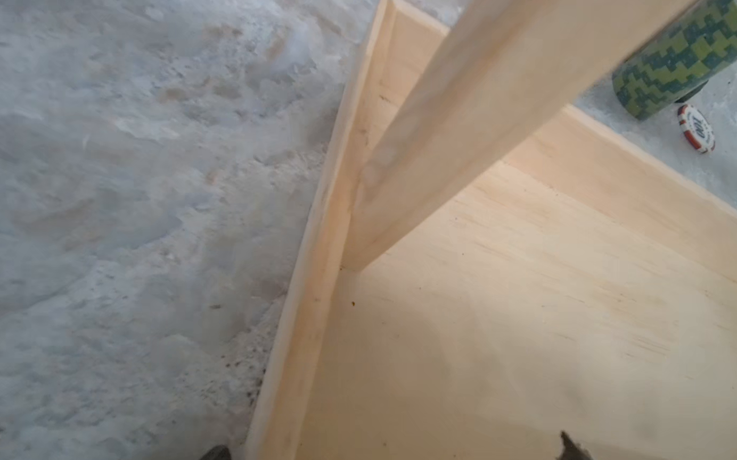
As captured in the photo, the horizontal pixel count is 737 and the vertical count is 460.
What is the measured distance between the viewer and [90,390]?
9.4 cm

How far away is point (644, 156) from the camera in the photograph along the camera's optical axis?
0.166 m

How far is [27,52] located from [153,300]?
0.081 metres

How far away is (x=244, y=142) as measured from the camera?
0.134 meters

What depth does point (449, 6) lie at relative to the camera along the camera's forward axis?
20.7 cm

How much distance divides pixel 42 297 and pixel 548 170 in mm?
198

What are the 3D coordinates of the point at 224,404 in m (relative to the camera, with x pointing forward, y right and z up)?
(0.103, -0.041, -0.047)

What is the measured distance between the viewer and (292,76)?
0.152 m

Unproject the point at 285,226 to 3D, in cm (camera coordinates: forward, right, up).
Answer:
(12.8, -2.9, 0.0)

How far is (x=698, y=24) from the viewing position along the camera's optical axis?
8.02 inches

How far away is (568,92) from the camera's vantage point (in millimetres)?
61

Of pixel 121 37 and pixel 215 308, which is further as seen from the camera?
pixel 121 37

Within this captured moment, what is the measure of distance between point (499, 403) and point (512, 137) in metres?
0.102

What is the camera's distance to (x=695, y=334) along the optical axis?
18.6cm

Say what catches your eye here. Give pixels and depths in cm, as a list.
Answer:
- tray floor (504, 334): 14.3 cm

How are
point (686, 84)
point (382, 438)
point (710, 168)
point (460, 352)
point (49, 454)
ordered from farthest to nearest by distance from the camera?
point (710, 168)
point (686, 84)
point (460, 352)
point (382, 438)
point (49, 454)

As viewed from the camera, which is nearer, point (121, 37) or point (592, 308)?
point (121, 37)
